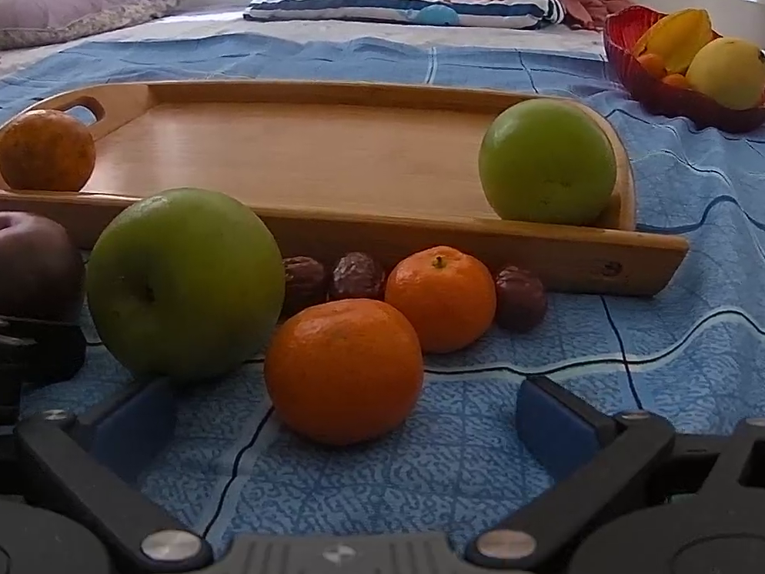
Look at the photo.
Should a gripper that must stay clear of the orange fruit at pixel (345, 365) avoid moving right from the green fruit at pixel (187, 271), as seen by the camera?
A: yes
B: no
A
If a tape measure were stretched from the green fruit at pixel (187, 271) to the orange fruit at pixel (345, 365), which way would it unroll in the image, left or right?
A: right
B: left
A
